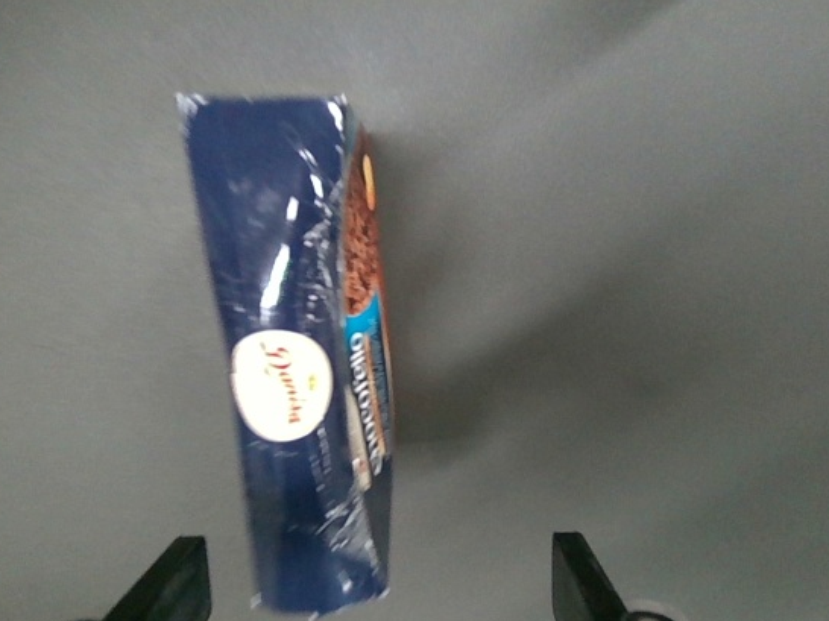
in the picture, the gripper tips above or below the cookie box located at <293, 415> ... below
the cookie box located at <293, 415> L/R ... left
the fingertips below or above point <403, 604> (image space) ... above
